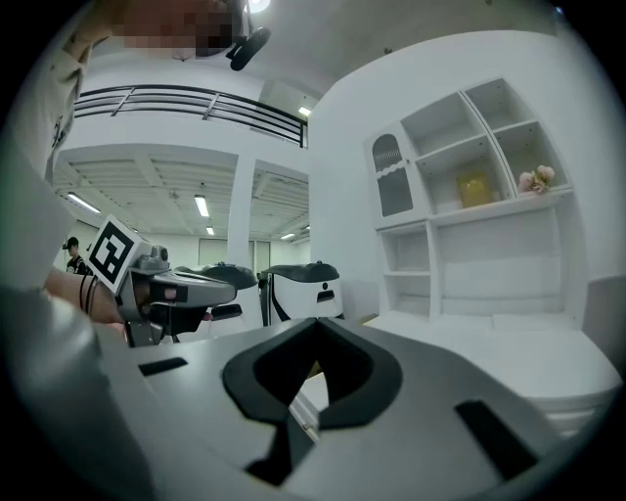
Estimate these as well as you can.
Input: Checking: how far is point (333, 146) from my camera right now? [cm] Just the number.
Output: 149.9
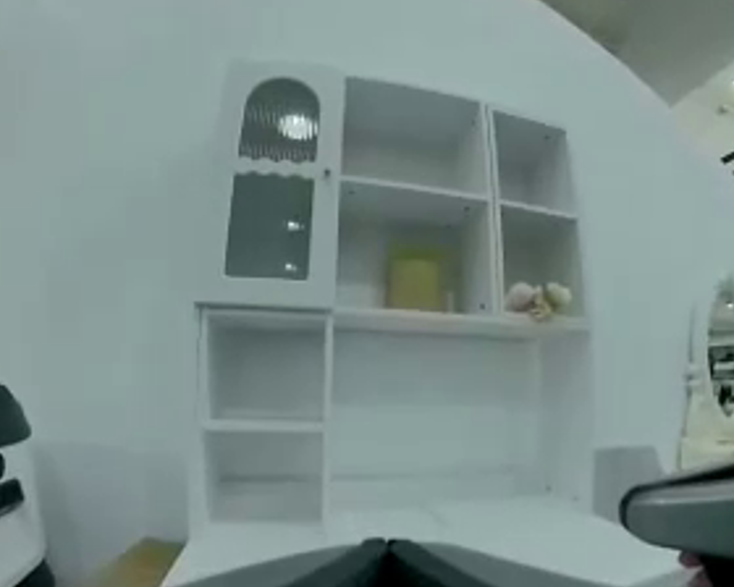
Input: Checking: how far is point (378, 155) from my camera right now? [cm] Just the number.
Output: 119.4
